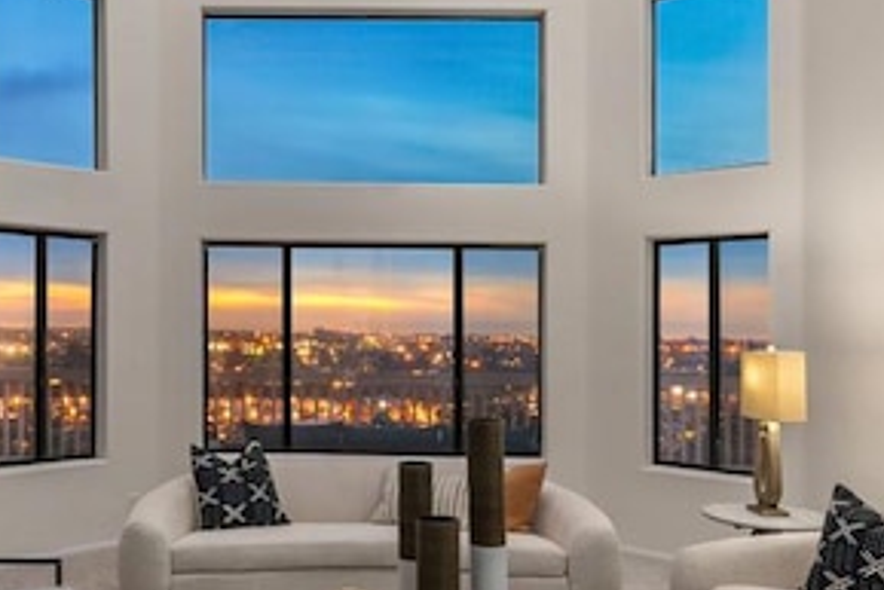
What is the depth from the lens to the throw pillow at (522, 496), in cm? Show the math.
Edges: (526, 460), (520, 533)
Actual span parallel to the image plane ≈ 40.1 cm
Span in pixels = √((526 − 520)² + (533 − 460)²) = 73 px
Focal length ≈ 1010 px
Distance = focal length × actual span / span in pixels = 1010 × 40.1 / 73 = 554.8 cm
